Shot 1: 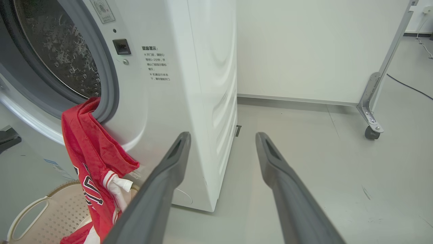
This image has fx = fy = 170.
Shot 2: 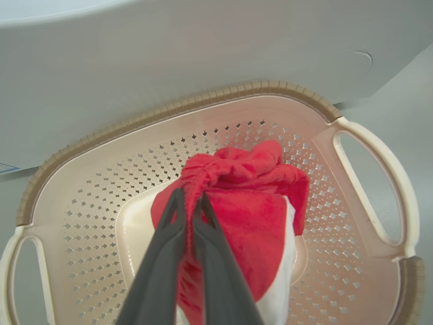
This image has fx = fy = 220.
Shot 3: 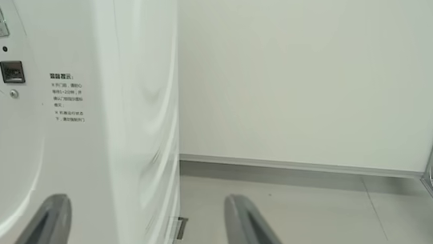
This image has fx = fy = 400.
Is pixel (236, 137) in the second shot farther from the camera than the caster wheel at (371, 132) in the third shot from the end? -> no
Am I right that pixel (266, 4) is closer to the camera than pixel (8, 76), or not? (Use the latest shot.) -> no
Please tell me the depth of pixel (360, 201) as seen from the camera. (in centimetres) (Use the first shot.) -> 50.0 cm
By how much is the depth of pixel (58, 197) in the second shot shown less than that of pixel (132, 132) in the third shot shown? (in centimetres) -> 26.4 cm
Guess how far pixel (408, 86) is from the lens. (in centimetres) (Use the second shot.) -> 43.3 cm
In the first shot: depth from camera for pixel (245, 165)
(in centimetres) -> 65.4 cm
